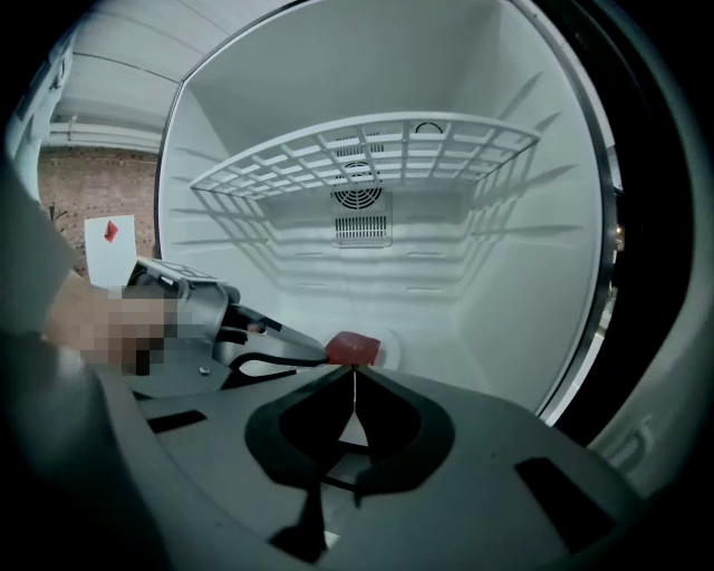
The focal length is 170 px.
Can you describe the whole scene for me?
A wide-angle camera looks over a grey gripper into a nearly empty, pale fridge or freezer compartment with a white grid shelf and vents in the back wall. A small red object sits at the tips of the gripper. On the left are a pixelated hand, a white card with a red mark, and a patch of brown wall or floor.

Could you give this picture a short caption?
Gripper holding a red item inside a fridge

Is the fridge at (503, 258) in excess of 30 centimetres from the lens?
no

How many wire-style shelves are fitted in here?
One shelf.

